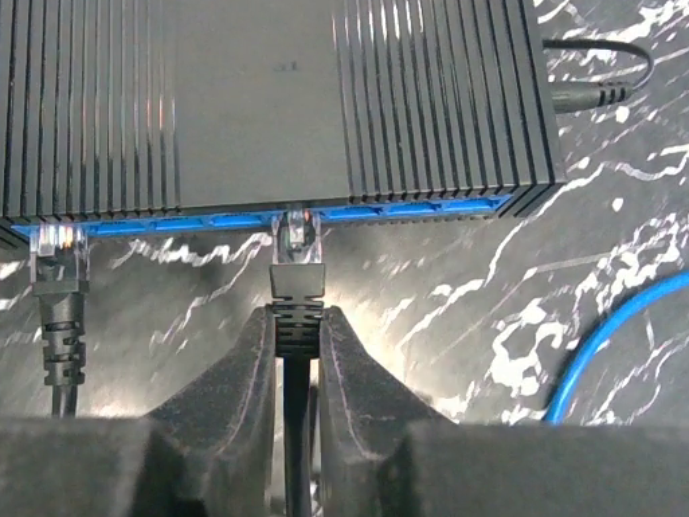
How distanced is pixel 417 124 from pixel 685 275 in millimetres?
231

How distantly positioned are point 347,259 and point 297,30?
6.21 inches

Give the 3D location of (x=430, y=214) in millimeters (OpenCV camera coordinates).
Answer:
(21, -11, 146)

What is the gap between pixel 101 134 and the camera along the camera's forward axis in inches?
4.69

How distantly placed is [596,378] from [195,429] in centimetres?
25.9

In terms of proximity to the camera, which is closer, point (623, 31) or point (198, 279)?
point (198, 279)

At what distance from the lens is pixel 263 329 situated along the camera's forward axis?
0.403ft

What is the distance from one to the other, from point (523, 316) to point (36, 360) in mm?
223

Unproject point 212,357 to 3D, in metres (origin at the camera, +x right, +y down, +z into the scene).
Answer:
(-0.059, 0.044, 0.258)

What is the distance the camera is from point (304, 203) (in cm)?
12.7

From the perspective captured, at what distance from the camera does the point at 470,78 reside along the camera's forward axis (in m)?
0.130

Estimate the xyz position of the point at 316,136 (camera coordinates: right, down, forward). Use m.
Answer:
(-0.006, -0.026, 0.125)

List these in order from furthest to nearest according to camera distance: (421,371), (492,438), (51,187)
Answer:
(421,371)
(51,187)
(492,438)

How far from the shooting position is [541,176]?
130 mm

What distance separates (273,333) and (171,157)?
43 millimetres

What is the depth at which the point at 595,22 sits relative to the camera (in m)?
0.316

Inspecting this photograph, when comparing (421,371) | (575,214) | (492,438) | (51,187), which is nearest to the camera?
(492,438)

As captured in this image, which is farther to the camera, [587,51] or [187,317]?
[587,51]

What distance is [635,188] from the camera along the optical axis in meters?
0.306

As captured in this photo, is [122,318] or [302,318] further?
[122,318]

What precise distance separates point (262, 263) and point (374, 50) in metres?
0.154

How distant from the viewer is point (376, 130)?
0.127 m

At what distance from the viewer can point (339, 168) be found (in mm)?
126
